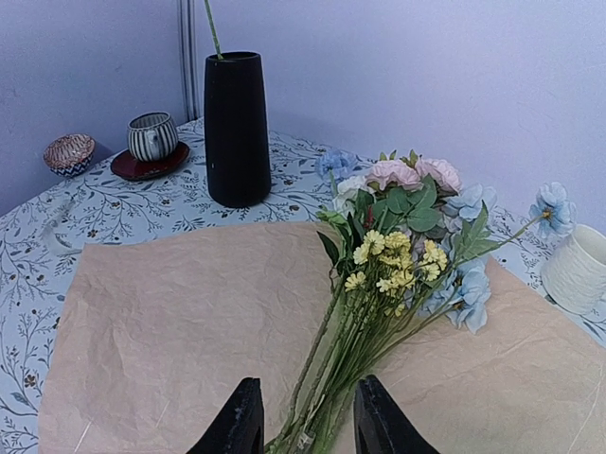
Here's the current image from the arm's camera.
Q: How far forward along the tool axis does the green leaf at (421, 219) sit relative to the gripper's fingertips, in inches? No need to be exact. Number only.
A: 10
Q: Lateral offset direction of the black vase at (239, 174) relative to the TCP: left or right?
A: left
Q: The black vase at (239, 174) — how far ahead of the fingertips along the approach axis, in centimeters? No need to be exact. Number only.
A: 36
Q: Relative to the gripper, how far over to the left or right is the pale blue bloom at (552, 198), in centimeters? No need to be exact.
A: right: 27
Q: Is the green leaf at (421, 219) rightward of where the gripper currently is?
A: Yes.
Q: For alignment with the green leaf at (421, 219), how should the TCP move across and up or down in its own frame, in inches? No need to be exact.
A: right: 5 and down: 2
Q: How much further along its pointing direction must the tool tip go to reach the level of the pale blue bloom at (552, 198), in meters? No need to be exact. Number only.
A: 0.20
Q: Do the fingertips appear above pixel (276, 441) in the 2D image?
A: Yes.
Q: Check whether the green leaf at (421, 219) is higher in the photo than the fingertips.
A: Yes.
